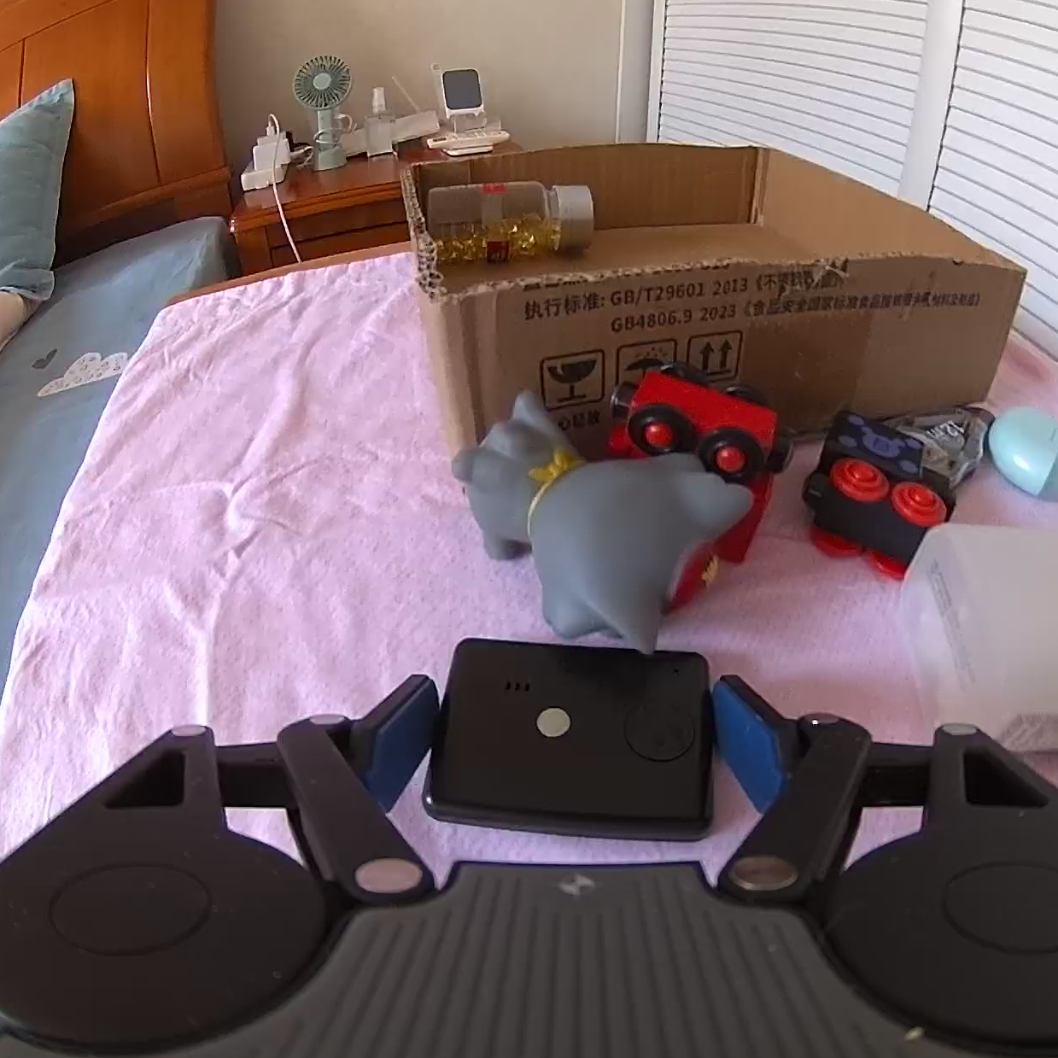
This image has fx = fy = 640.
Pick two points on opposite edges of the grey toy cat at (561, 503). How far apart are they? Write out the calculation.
Real size ≈ 7.1 cm
Edges: (474, 447), (696, 589)
Size in the image = √((696 - 474)² + (589 - 447)²) = 264 px
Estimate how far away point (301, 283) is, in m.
0.360
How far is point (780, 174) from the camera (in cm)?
37.2
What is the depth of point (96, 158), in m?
0.676
